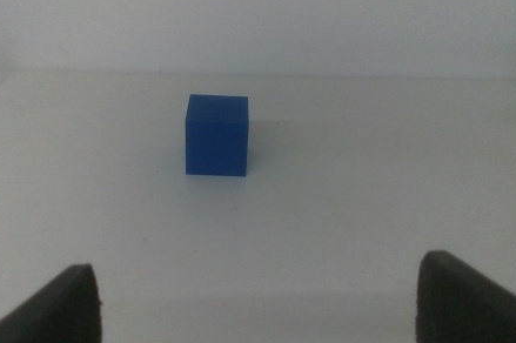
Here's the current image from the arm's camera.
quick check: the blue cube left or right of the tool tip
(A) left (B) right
(A) left
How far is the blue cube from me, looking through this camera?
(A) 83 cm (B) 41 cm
(B) 41 cm
